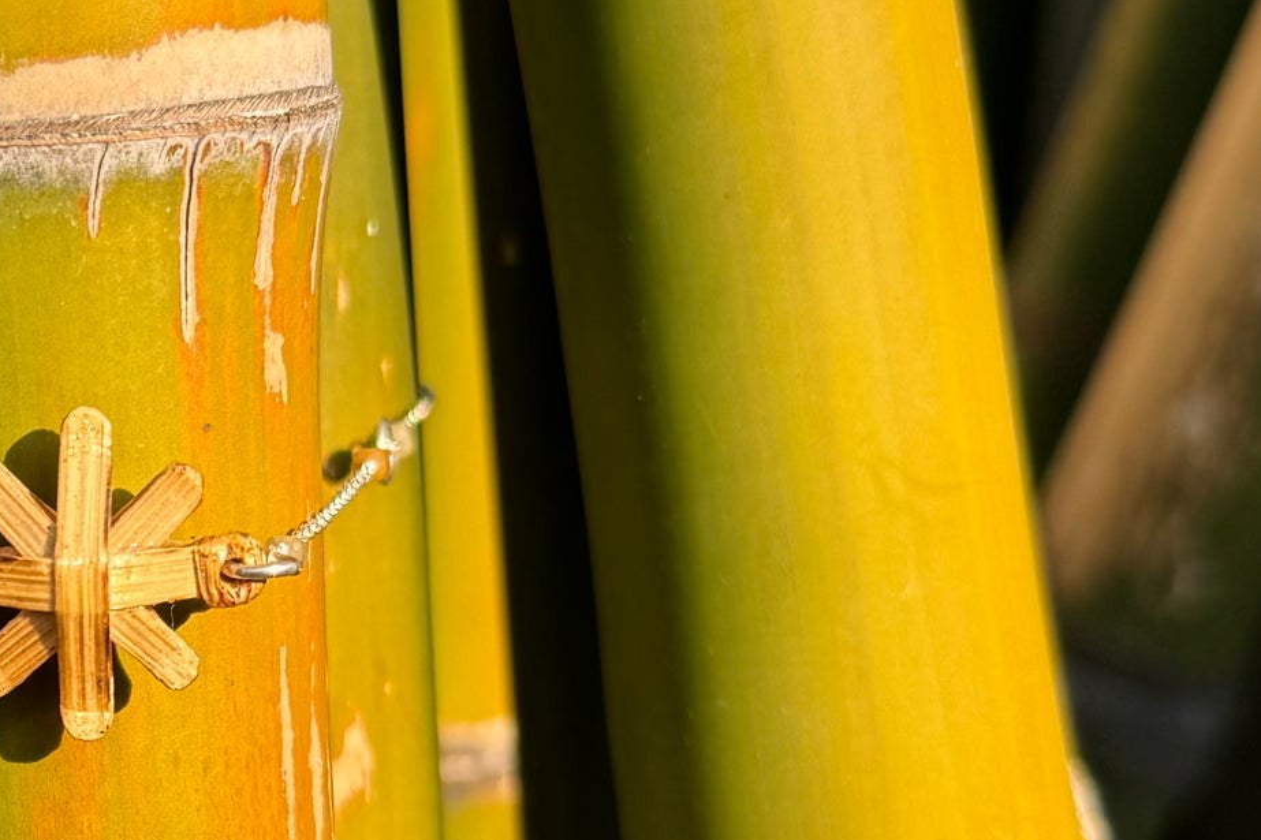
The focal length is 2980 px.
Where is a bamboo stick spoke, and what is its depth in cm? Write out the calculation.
Pixel: (85, 572)
Edge pixels: (85, 407), (85, 738)
Size in the image = 738 − 407 = 331 px
Actual size ≈ 4.5 cm
Distance from the camera = focal length × actual size ÷ size in the image = 2980 × 4.5 ÷ 331 = 40.5 cm
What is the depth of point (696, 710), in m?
0.472
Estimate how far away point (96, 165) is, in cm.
40.8
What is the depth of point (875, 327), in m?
0.456
